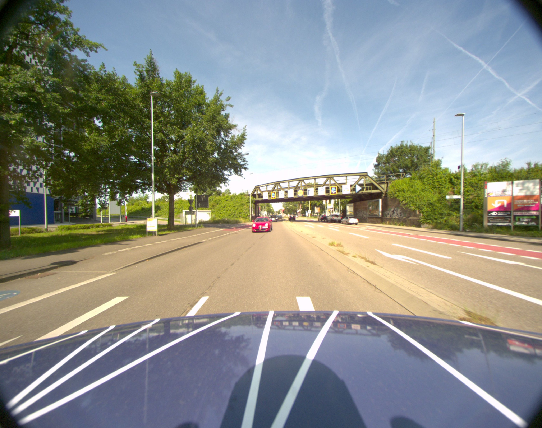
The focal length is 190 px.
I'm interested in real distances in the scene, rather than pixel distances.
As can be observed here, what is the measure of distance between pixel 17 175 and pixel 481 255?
2372 centimetres

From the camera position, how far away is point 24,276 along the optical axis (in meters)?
5.33

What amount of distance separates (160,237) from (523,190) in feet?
88.9

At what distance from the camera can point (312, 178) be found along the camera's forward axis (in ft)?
121

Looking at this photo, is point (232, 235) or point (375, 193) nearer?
point (232, 235)

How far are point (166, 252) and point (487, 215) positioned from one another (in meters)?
23.1

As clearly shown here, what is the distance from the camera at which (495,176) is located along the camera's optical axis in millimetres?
20957

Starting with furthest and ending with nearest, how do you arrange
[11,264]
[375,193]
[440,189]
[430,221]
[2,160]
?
[375,193]
[440,189]
[430,221]
[2,160]
[11,264]

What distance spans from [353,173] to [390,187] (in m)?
6.61

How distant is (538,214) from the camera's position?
1380 cm

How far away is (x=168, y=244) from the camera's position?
35.5ft

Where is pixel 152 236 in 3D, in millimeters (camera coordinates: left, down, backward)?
(8591, 1494, -13662)

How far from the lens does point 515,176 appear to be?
64.6ft

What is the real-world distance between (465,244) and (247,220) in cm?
3089

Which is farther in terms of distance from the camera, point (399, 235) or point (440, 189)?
point (440, 189)

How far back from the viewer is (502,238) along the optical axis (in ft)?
40.2

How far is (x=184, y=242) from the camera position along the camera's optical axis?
11885 millimetres

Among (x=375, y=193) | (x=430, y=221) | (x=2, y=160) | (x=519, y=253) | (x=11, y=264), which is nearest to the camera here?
(x=11, y=264)

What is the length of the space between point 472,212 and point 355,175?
52.3 feet

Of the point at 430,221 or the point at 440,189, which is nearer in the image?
the point at 430,221

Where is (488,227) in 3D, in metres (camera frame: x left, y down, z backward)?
(-17.47, 0.88, -15.37)

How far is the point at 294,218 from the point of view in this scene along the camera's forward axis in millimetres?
52444

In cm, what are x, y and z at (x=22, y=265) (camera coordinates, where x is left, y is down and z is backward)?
(829, 165, -634)
